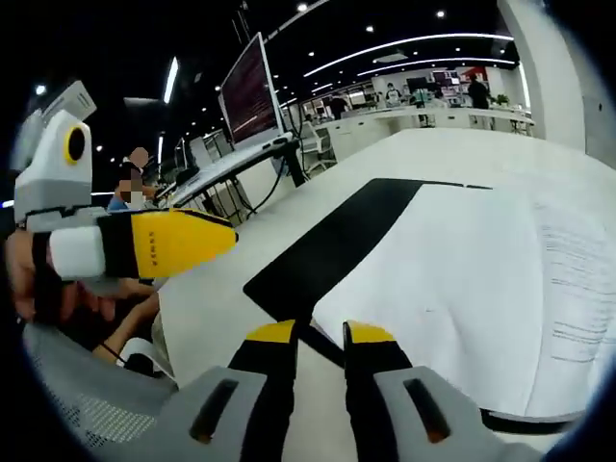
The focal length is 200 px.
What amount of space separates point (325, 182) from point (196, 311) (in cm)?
37.4

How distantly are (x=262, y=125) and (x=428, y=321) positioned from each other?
0.45 meters

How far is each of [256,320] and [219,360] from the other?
0.06 meters

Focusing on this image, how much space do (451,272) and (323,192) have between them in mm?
308

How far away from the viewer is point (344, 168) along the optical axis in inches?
20.06

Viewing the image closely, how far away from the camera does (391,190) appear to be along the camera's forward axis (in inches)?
12.75

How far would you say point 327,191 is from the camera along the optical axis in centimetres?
40.6

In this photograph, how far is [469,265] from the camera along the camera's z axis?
0.470ft

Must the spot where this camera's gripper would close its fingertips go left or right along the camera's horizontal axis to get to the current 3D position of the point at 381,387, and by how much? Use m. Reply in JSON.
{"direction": "right", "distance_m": 0.017}

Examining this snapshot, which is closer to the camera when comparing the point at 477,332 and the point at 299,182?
the point at 477,332

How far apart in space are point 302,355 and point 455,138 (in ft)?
2.54

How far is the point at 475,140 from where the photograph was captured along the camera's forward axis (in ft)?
1.54

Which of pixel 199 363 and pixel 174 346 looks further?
pixel 174 346

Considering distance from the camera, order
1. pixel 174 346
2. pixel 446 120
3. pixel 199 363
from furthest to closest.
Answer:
pixel 446 120 > pixel 174 346 > pixel 199 363

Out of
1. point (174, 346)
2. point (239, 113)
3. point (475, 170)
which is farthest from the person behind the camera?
point (239, 113)

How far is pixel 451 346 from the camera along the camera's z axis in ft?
0.32

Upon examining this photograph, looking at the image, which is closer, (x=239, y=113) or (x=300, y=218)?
(x=300, y=218)

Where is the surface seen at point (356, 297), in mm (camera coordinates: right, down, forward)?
(34, 53, 167)

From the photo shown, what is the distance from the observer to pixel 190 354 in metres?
0.16

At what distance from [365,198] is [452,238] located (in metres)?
0.17

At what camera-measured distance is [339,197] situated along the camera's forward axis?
0.36m

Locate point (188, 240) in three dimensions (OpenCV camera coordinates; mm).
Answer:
(-55, 2, 74)

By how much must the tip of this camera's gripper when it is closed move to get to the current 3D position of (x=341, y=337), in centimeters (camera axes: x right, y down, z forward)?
(1.5, 1.5, 1.4)

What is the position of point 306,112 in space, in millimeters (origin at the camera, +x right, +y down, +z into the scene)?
(-272, -3353, 4779)

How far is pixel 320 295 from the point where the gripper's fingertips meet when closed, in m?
0.06

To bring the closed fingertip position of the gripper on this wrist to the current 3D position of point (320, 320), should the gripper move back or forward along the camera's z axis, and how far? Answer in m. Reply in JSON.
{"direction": "forward", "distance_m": 0.033}

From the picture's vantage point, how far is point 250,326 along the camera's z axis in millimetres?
177
